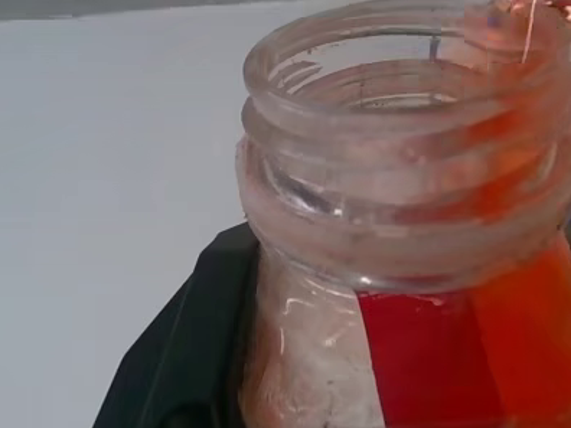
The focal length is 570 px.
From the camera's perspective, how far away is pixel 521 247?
6.4 cm

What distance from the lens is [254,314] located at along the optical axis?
72 millimetres

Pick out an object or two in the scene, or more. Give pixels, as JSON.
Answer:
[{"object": "bottle", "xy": [421, 267]}]

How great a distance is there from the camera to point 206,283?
7.4 cm

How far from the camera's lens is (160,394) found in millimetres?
63

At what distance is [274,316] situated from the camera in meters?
0.070

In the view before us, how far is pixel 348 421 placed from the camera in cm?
6.4
